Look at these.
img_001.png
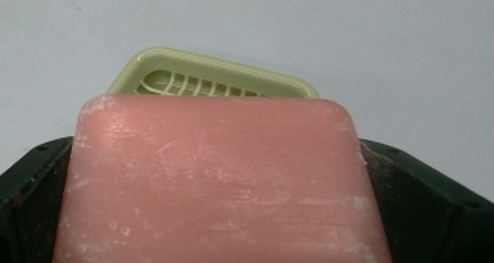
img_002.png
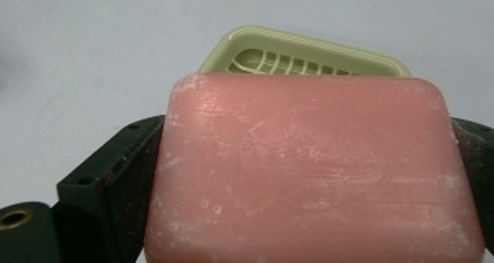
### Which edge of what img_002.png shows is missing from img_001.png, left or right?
left

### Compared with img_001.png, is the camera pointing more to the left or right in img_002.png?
left

